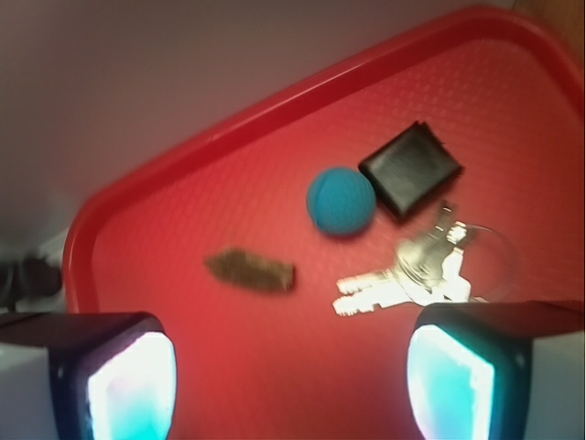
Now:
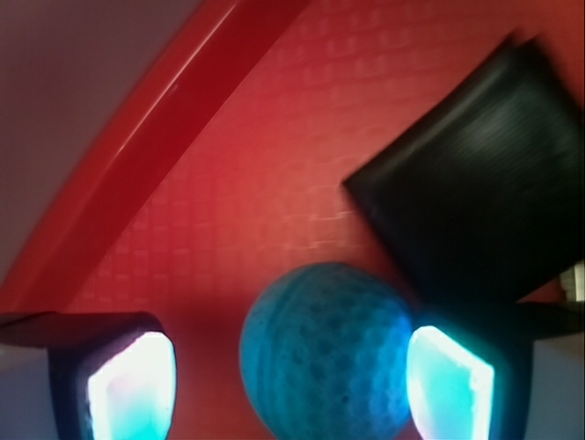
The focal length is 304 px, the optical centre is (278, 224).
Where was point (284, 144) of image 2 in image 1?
[347, 130]
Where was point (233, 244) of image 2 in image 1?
[309, 161]
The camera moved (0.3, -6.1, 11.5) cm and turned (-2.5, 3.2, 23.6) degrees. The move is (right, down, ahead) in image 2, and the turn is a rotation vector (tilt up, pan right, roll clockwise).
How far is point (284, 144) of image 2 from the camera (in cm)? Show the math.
Same point in image 1: (347, 130)
Lens distortion: small
Corrected for the turn = (347, 130) rotated by (2.5, -3.2, -23.6) degrees = (285, 100)
Disparity in y = 100 - 144 = -44 px
Pixels from centre = 100 - 224 = -124 px
Depth = (focal length × move down - pixels from centre × move ahead) / disparity = (304 × (-6.1) - (-124) × 11.5) / (-44) = (-1854.4 - (-1426)) / (-44) = -428.4 / (-44) = 9.7 cm
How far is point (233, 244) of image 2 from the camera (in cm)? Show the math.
Same point in image 1: (309, 161)
Lens distortion: small
Corrected for the turn = (309, 161) rotated by (2.5, -3.2, -23.6) degrees = (262, 144)
Disparity in y = 144 - 244 = -100 px
Pixels from centre = 144 - 224 = -80 px
Depth = (focal length × move down - pixels from centre × move ahead) / disparity = (304 × (-6.1) - (-80) × 11.5) / (-100) = (-1854.4 - (-920)) / (-100) = -934.4 / (-100) = 9.3 cm
